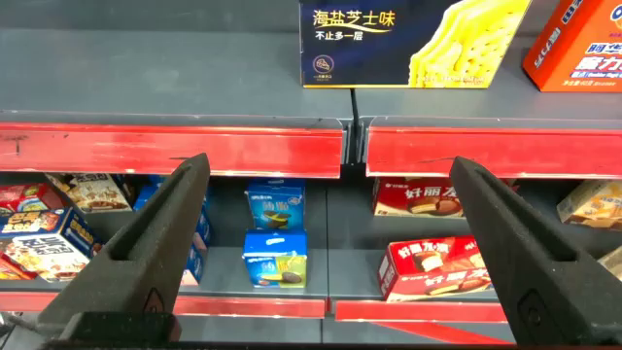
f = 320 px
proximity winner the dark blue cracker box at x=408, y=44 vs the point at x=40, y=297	the dark blue cracker box at x=408, y=44
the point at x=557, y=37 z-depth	9.9 in
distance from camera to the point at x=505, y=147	9.7 in
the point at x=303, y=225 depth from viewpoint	23.6 in
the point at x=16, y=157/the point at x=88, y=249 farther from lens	the point at x=88, y=249
